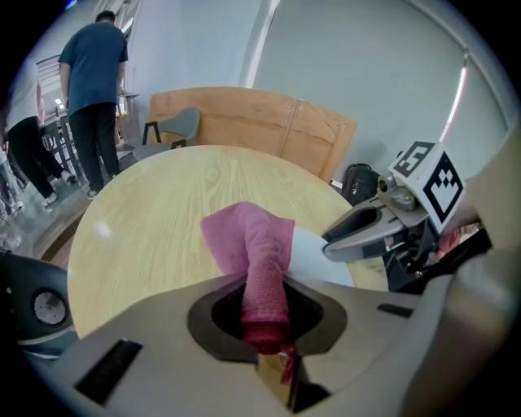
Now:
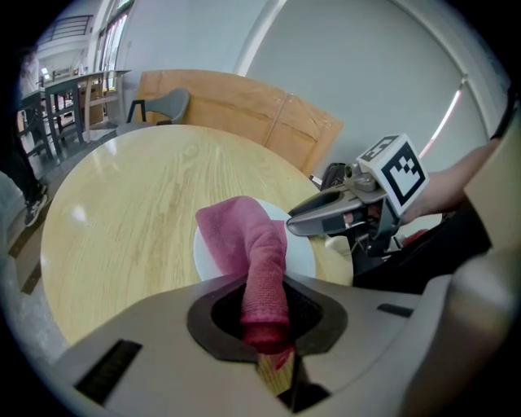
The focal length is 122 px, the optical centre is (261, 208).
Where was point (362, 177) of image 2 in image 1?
[400, 194]
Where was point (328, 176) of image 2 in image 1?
[348, 178]
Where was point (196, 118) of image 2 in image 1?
[209, 135]
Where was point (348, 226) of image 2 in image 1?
[388, 249]
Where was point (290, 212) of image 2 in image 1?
[325, 236]
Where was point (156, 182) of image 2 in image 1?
[182, 213]
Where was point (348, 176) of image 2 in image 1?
[383, 190]
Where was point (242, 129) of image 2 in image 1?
[256, 141]
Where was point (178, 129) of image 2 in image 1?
[196, 151]
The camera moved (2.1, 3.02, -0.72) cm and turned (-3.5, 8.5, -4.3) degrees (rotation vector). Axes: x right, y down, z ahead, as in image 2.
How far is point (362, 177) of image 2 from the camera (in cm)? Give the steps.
In image 1: (400, 194)
Lens distortion: too large to triangulate
Depth ~ 13.2 cm
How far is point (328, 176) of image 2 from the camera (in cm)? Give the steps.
In image 1: (348, 178)
Lens distortion: too large to triangulate
Depth ~ 100.5 cm
